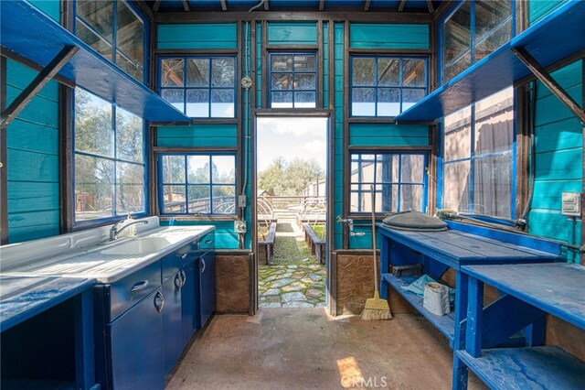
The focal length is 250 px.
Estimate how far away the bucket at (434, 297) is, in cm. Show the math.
Opposite edges: (436, 282), (436, 315)
True size ≈ 25.0 cm
Size in pixels = 315 - 282 = 33 px
Depth = focal length * true size / size in pixels = 250 * 25.0 / 33 = 189.4 cm
